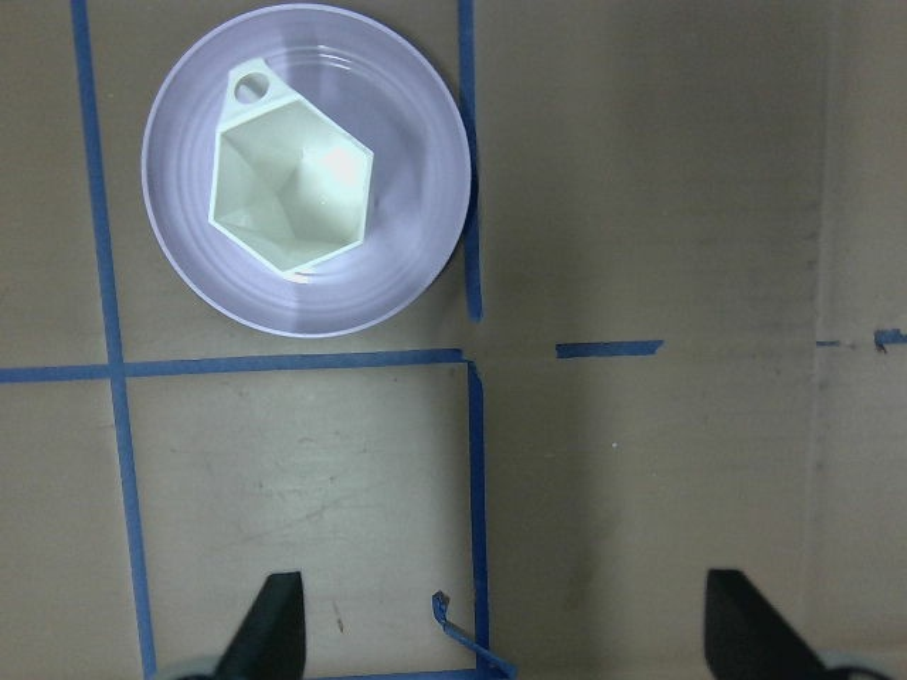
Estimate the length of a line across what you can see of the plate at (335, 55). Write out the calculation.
Actual size ≈ 20.1 cm
Opposite edges: (142, 170), (469, 170)
Size in pixels = 469 − 142 = 327 px
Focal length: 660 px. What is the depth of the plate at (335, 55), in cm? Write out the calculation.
Depth = focal length × actual size / size in pixels = 660 × 20.1 / 327 = 40.6 cm
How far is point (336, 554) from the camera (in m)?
0.465
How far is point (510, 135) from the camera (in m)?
0.426
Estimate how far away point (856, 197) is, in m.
0.441
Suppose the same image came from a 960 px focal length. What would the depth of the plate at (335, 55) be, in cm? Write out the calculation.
Depth = focal length × actual size / size in pixels = 960 × 20.1 / 327 = 59.0 cm
